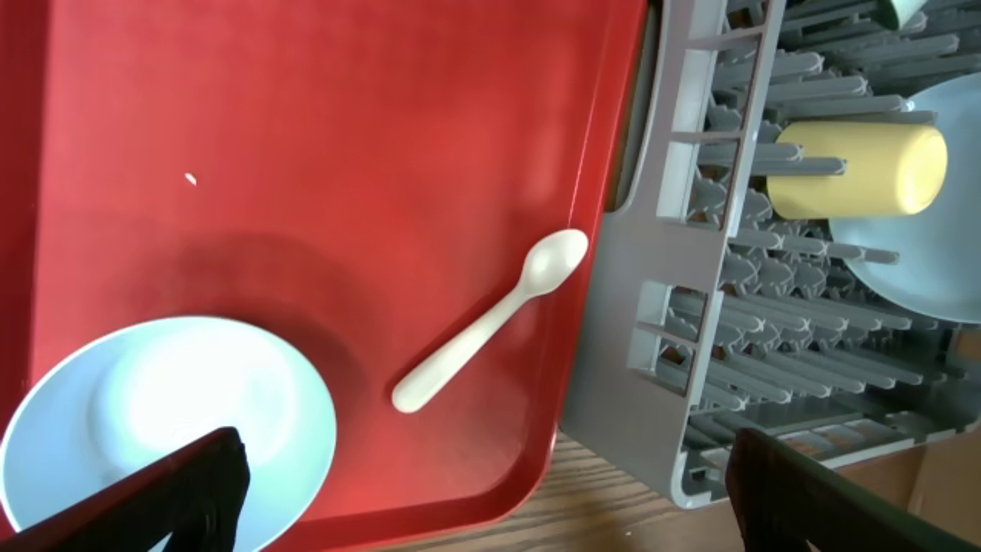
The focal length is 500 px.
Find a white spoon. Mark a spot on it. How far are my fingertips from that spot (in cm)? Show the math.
Where the fingertips would meet: pixel (486, 453), depth ~ 9.5 cm
White spoon: pixel (489, 319), depth ~ 30.4 cm
Ahead = object depth - fingertip depth = 30.4 - 9.5 = 20.9 cm
Right of the fingertips ~ 0.0 cm
Down from the fingertips ~ -0.8 cm
Distance = sqrt(ahead**2 + right**2 + down**2) = sqrt(20.9**2 + 0.0**2 + (-0.8)**2) = 20.9 cm
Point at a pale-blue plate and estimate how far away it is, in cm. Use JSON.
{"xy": [905, 264], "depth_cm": 40.0}
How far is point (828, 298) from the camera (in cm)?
48.3
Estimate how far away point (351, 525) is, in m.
0.295
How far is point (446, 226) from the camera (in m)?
0.290
